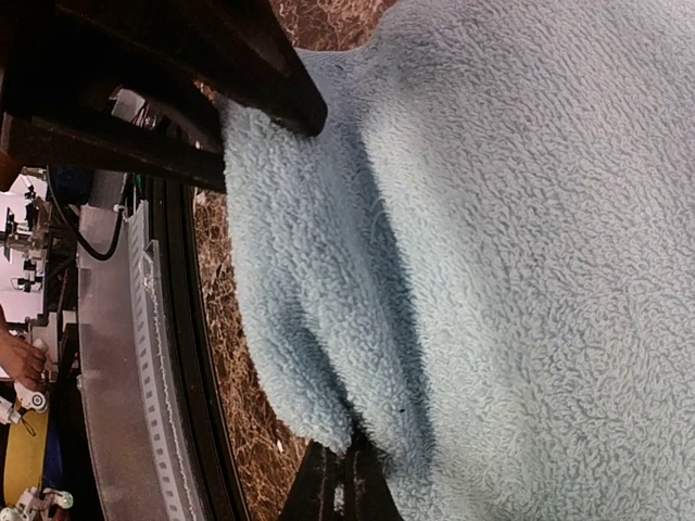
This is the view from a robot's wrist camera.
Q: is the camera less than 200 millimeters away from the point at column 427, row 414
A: Yes.
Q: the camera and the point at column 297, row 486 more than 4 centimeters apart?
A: Yes.
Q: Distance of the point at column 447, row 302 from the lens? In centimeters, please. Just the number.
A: 8.4
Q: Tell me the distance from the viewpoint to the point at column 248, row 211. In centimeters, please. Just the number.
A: 8.8
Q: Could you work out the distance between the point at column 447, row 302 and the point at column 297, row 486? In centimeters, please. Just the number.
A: 5.3
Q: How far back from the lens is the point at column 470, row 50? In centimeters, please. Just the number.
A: 7.8
